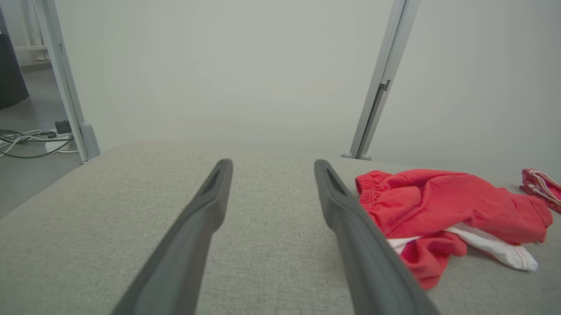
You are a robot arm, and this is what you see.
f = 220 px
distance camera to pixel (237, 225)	26.4 centimetres
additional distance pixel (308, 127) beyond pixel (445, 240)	51.3 centimetres
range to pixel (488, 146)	72.9 centimetres
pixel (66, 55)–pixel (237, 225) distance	85.7 centimetres
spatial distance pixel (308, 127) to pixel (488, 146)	64.5 centimetres
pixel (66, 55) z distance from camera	66.2 centimetres
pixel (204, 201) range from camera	7.8 centimetres
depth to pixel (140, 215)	26.5 centimetres
